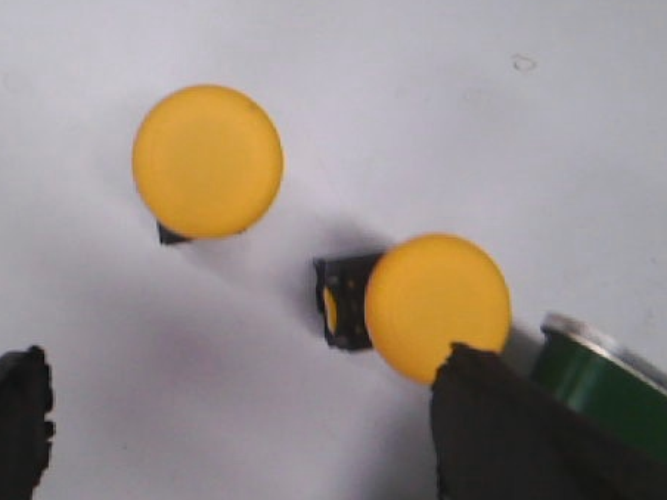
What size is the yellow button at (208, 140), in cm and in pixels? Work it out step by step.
Actual size ~ 3.9 cm
Endpoints: (208, 86), (208, 238)
Size in the image = 238 - 86 = 152 px
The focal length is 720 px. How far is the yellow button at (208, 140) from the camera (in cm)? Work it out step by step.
Distance from the camera = focal length * actual size / size in the image = 720 * 3.9 / 152 = 18.5 cm
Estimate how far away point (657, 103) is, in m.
0.281
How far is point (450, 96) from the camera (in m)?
0.271
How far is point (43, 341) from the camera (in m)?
0.249
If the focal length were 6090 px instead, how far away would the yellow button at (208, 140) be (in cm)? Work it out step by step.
Distance from the camera = focal length * actual size / size in the image = 6090 * 3.9 / 152 = 156.3 cm
